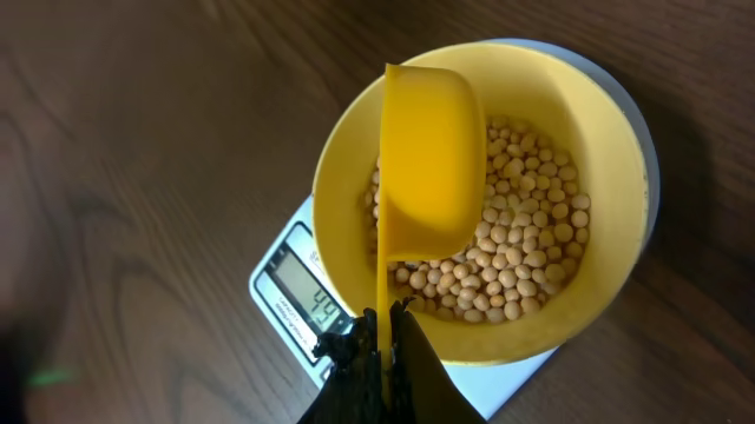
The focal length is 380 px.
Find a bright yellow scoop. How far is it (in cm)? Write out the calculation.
Location: (431, 159)
Opposite edges: (379, 207), (481, 211)
Span in the image = sqrt((481 - 379)^2 + (211 - 207)^2) = 102 px
Physical span ≈ 2.9 cm
Depth = focal length * physical span / span in the image = 380 * 2.9 / 102 = 10.8 cm
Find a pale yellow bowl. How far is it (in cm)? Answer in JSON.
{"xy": [614, 177], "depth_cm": 13.2}
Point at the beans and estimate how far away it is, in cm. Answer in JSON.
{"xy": [519, 249], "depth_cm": 16.0}
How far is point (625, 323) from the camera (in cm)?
17.9
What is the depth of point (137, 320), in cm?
30.1
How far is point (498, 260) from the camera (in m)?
0.161
